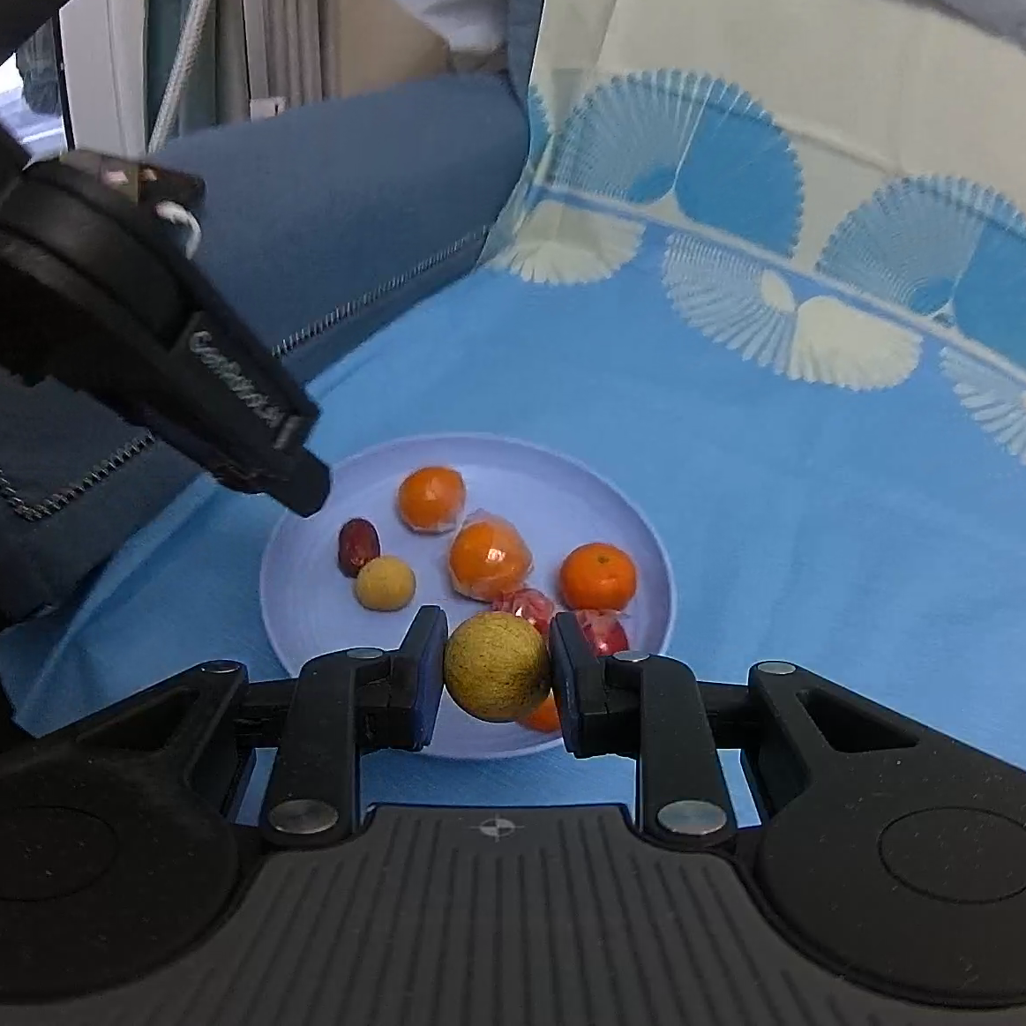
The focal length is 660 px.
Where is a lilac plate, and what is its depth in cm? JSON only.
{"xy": [556, 502], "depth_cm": 37.3}
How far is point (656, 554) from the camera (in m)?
0.330
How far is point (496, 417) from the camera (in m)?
0.448
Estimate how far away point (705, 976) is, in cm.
3.7
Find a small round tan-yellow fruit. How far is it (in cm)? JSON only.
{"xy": [497, 657], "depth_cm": 12.4}
